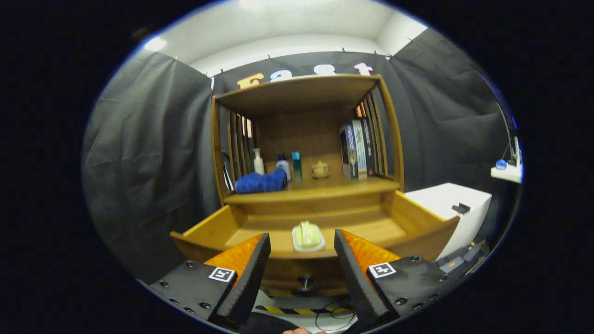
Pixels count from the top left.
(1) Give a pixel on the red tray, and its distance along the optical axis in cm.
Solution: Red tray not found
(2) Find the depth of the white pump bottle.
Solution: 72.9 centimeters
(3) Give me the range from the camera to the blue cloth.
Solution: 51.5 centimeters
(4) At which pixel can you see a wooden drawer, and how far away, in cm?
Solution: (x=418, y=222), 26.4 centimeters
